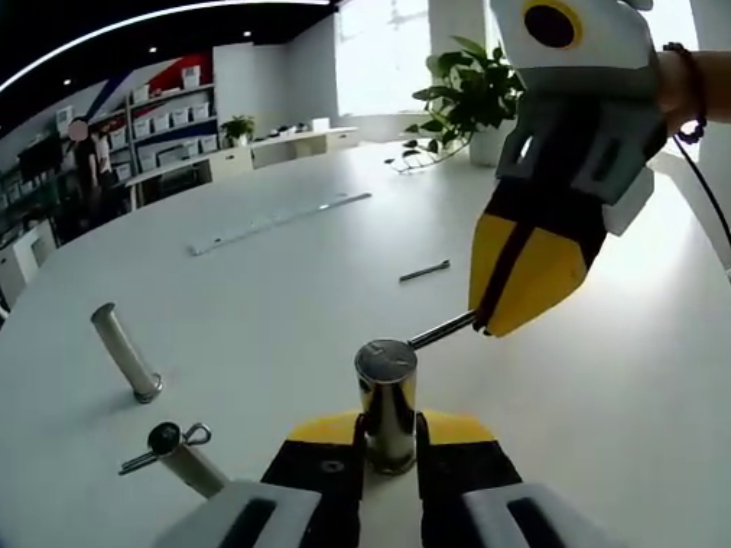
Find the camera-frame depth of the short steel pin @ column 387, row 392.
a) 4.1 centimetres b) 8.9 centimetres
b)
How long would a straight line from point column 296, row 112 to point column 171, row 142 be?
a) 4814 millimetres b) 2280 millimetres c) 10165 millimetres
b)
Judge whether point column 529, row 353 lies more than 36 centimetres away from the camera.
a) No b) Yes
a)
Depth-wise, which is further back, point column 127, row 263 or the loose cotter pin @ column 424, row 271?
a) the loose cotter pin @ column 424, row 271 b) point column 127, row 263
b)
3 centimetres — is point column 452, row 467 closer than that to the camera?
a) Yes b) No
b)
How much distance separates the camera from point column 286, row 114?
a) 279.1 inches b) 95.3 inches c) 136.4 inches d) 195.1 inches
d)
